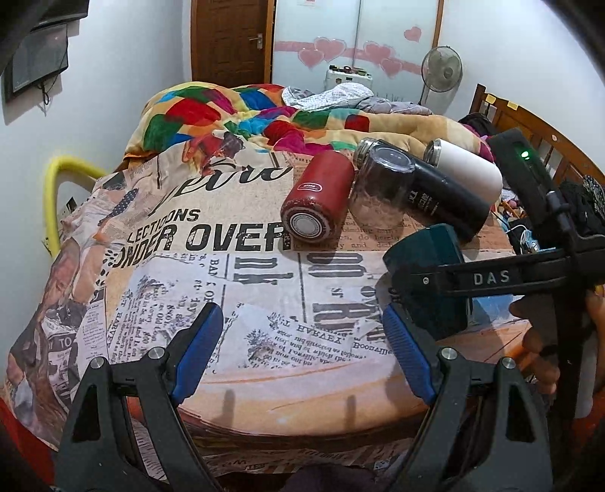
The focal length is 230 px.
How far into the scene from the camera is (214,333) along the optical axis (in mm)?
99

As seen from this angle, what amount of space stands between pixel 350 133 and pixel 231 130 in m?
0.357

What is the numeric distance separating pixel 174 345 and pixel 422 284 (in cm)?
13.8

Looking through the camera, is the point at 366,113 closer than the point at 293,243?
No

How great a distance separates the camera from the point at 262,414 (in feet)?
0.440

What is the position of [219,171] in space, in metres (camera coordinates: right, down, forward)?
(-0.165, -0.143, 0.425)

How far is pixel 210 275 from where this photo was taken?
0.212 m

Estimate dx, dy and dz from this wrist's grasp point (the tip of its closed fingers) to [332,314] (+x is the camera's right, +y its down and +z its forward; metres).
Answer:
(0.026, 0.026, 0.062)

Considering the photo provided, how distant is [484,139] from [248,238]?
130.5 cm

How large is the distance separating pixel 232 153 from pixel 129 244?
27.5 centimetres

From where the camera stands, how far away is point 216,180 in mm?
316

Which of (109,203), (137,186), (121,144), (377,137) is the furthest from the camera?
(121,144)

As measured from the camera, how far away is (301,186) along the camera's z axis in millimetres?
213

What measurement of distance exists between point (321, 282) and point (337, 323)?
0.042m

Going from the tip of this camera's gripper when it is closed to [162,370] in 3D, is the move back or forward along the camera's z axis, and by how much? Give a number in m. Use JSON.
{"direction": "back", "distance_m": 0.068}

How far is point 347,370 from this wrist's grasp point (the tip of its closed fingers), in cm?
7.9

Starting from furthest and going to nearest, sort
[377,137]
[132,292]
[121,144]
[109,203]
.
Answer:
[121,144] → [377,137] → [109,203] → [132,292]

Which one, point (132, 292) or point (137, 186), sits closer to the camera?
point (132, 292)

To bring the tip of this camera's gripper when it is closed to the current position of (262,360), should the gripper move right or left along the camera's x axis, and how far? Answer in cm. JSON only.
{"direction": "left", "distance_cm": 3.1}

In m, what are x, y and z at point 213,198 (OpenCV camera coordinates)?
(-0.119, -0.060, 0.288)

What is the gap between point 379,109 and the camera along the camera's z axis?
2.224ft

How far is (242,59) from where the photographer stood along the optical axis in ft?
6.038

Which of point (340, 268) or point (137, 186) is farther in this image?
point (137, 186)

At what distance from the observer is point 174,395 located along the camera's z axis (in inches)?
2.20

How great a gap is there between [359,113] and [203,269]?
71.6cm

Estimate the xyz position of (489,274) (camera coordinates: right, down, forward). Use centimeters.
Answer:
(9.4, 1.5, 8.9)

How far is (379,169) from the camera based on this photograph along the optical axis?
0.219 metres
